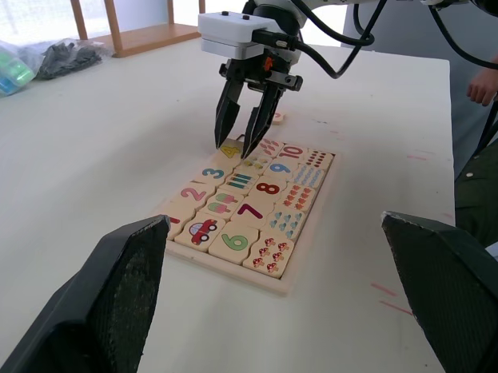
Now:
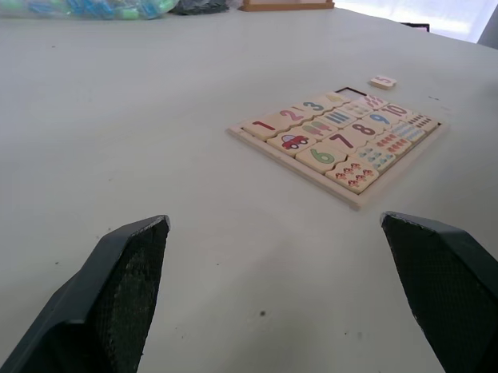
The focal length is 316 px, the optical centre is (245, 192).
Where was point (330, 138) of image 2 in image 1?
[238, 213]
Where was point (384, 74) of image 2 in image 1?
hidden
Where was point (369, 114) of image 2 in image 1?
[269, 165]
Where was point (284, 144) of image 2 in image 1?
[193, 239]
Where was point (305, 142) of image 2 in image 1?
[214, 227]
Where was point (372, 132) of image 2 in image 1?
[277, 189]
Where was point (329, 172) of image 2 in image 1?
[246, 260]
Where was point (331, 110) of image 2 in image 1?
[231, 173]
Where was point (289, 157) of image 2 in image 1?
[202, 254]
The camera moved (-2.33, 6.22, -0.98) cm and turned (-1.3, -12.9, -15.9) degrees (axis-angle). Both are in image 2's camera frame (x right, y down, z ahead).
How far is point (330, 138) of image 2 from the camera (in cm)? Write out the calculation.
In image 1: (238, 213)
Lens distortion: small
Corrected for the turn = (238, 213) rotated by (1.3, 12.9, 15.9) degrees = (304, 213)
Parallax in y = 213 - 138 = 75 px
Pixels from centre = 213 - 192 = 21 px
Depth = (focal length × move down - pixels from centre × move ahead) / parallax = (316 × 6.22 - 21 × (-0.98)) / 75 = (1965.52 - (-20.58)) / 75 = 1986.1 / 75 = 26.5 cm
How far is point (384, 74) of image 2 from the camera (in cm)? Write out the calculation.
In image 1: hidden, so can't triangulate
Estimated depth ≈ 43.9 cm
